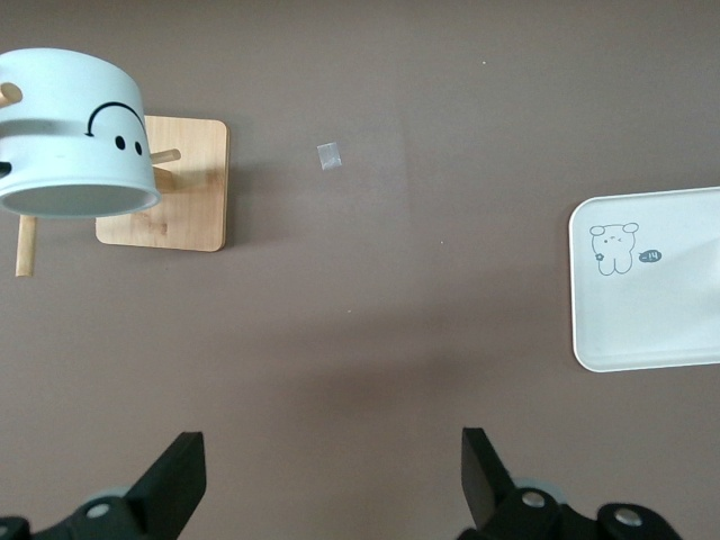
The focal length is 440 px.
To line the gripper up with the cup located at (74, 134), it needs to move 16.2 centimeters left.
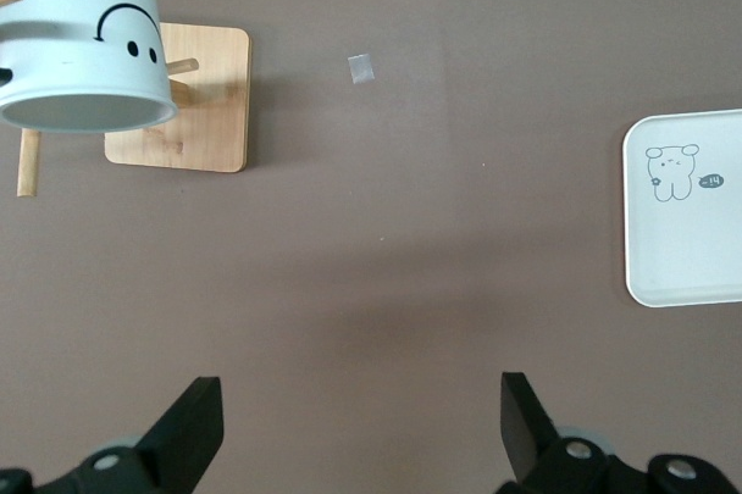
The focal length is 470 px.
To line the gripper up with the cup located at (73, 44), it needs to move 16.1 centimeters left.
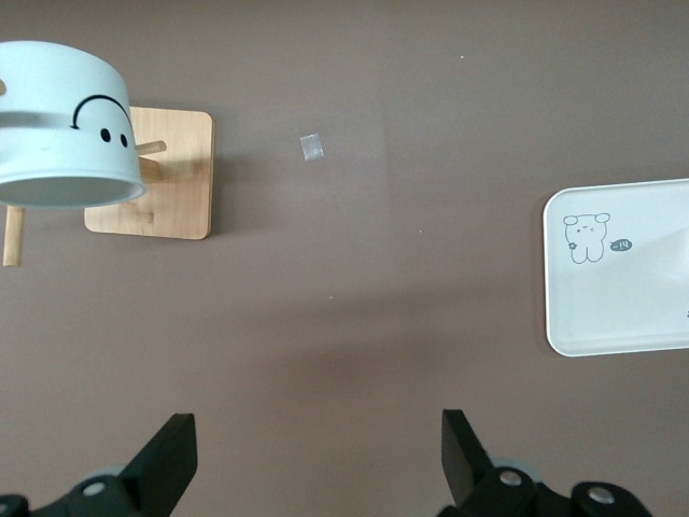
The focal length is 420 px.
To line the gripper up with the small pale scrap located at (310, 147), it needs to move 3.7 centimeters left.
